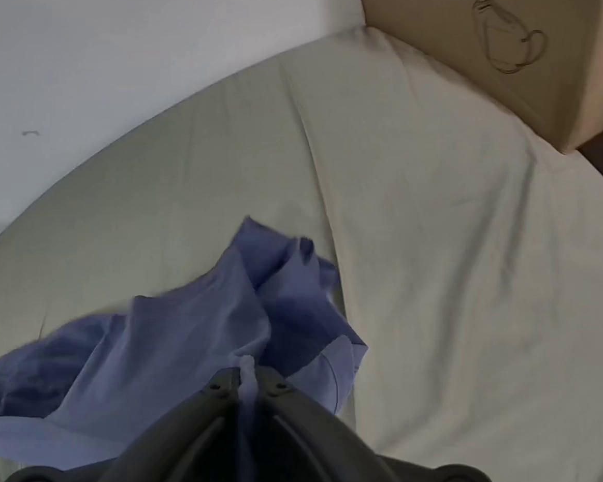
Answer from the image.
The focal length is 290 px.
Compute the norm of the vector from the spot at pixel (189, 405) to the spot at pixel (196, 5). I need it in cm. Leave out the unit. 70.3
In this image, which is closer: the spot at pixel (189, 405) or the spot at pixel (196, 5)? spot at pixel (189, 405)
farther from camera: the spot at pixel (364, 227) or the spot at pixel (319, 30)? spot at pixel (319, 30)
